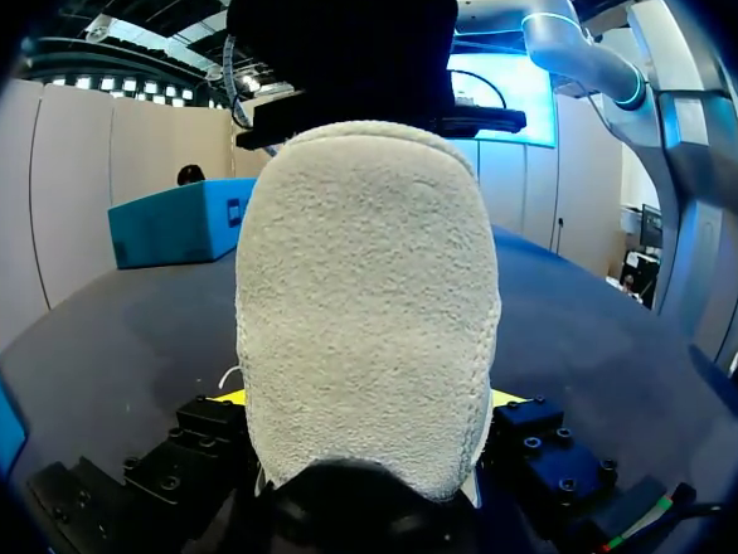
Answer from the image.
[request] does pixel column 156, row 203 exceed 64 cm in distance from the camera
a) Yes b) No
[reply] b
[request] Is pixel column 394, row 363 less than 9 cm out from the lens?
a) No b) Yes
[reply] b
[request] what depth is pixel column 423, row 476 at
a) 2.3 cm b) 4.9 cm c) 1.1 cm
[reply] b
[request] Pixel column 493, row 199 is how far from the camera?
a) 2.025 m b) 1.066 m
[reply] a
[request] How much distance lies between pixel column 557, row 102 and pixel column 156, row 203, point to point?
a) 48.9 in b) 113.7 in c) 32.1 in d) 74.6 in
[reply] b
